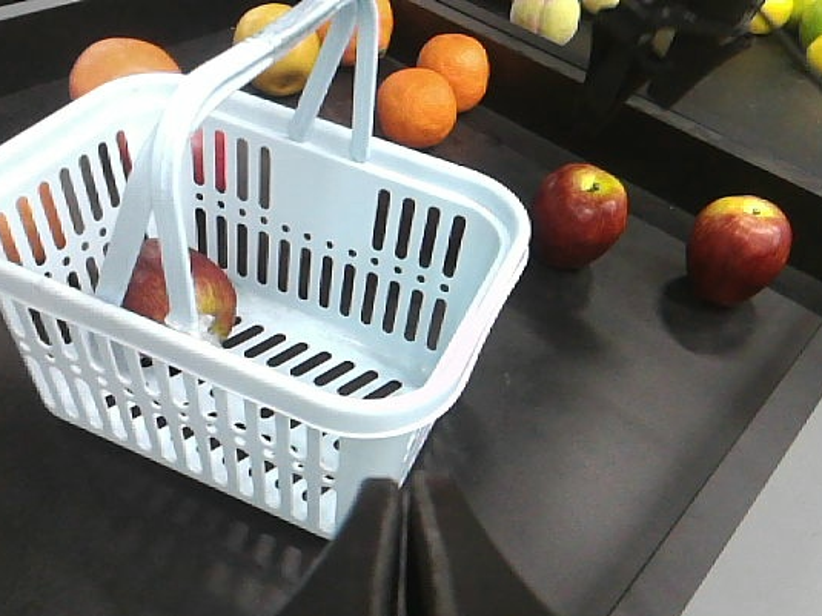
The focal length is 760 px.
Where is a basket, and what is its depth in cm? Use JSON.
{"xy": [371, 254], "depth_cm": 47.6}
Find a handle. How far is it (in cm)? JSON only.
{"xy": [159, 175], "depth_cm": 27.2}
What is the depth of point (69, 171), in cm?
42.2
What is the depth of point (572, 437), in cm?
49.9
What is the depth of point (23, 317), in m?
0.36
